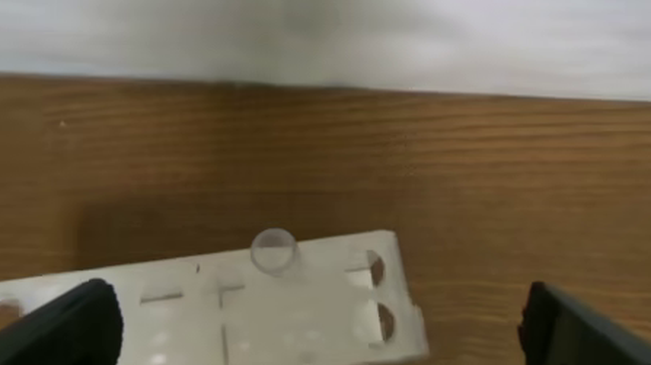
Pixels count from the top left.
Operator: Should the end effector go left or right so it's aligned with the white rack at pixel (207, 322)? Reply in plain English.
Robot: Pretty sure it's left.
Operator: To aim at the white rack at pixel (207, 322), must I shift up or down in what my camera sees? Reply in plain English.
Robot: Looks like down.
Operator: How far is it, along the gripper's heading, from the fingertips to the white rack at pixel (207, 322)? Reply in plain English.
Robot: Something like 6.5 cm.
